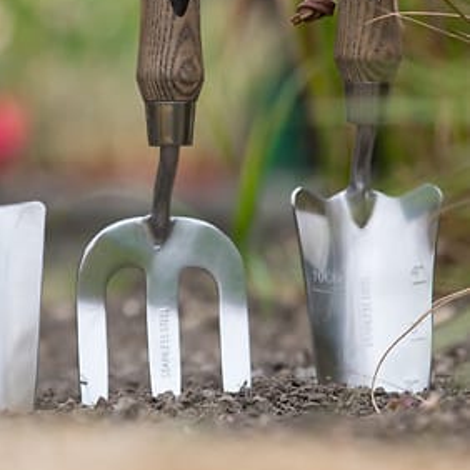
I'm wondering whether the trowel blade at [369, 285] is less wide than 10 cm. Yes.
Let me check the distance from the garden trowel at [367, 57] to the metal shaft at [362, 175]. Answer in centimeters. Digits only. 6.5
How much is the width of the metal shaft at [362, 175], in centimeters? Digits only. 1.0
